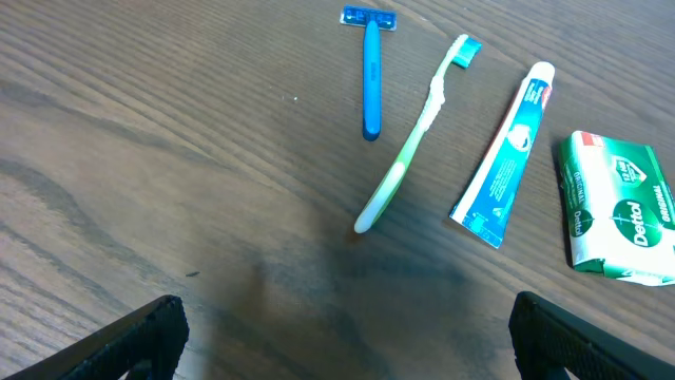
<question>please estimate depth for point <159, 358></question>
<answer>8.4 cm</answer>
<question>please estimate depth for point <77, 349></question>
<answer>6.3 cm</answer>
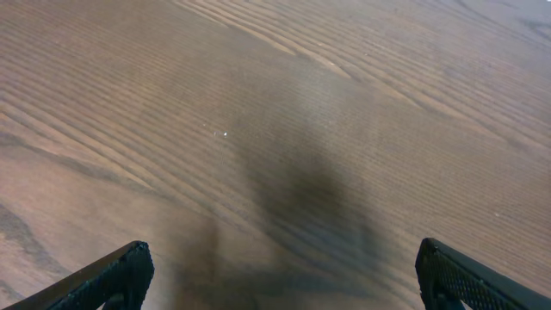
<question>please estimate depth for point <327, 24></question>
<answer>31.4 cm</answer>
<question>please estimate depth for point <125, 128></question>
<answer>21.0 cm</answer>
